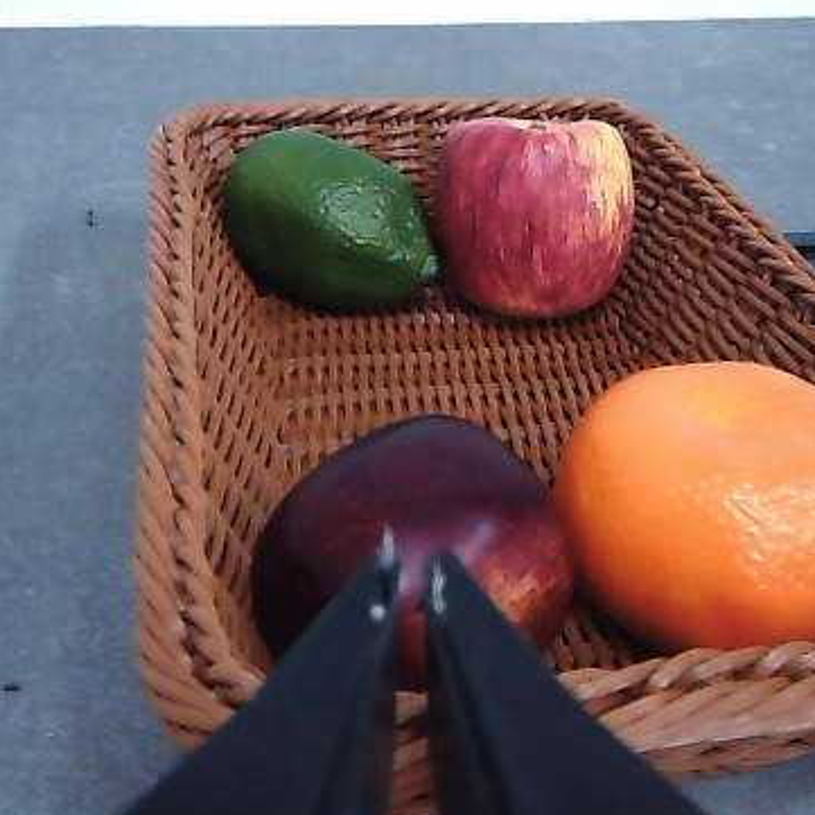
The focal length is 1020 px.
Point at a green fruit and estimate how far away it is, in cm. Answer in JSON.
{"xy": [326, 220], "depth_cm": 34.5}
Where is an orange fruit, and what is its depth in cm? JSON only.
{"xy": [732, 506], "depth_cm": 21.3}
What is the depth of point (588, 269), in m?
0.344
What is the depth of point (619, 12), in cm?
75.1
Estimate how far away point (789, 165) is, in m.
0.541
